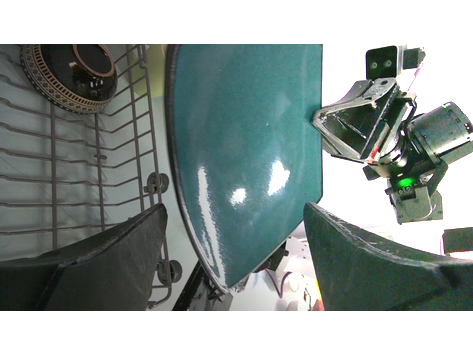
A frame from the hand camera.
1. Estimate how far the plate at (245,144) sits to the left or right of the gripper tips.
right: 8 mm
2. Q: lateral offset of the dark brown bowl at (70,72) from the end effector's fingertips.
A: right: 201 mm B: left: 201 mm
B
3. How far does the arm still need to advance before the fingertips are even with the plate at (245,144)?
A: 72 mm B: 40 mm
B
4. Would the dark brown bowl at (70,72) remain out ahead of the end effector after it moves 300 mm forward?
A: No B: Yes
A
